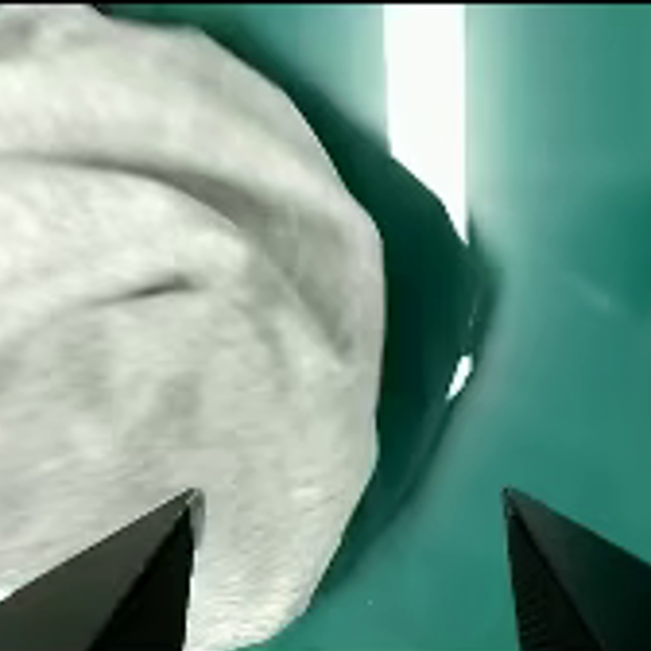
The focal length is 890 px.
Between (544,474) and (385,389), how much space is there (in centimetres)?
4.8

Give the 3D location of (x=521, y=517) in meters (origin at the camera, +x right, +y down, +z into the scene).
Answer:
(0.033, 0.033, 0.150)

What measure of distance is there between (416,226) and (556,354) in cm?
4.8

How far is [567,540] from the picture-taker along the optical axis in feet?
0.453

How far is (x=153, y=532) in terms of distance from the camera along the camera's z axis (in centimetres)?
14.3

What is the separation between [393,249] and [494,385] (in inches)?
1.75

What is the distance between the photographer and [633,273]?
0.692ft

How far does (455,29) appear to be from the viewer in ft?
0.703

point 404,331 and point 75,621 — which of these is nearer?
point 75,621

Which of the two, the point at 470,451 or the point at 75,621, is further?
the point at 470,451

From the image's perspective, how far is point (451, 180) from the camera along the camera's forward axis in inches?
8.81

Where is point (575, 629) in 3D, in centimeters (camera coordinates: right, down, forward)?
(3.6, 4.4, 12.6)

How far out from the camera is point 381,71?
0.224m

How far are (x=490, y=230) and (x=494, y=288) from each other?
1.5 cm

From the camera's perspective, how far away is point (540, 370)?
0.227m

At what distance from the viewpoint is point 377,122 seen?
0.228m

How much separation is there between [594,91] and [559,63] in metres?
0.010

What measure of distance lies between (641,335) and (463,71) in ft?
0.249

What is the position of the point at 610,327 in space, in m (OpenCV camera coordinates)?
(0.069, 0.001, 0.217)

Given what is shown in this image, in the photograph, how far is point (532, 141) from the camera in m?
0.215
